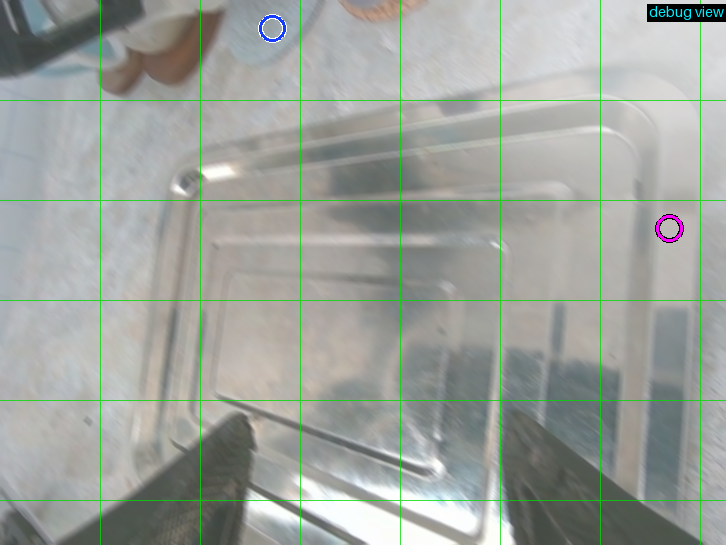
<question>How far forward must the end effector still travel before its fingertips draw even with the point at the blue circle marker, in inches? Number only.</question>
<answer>10.9</answer>
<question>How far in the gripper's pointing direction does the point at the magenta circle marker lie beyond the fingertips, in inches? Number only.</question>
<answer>2.9</answer>
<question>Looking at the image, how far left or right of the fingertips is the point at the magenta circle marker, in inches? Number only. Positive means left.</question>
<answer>-4.0</answer>
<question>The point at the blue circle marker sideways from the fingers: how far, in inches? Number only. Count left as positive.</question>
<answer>2.8</answer>
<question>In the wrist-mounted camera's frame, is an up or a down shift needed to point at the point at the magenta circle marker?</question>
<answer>up</answer>
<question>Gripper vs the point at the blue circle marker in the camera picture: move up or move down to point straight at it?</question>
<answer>up</answer>
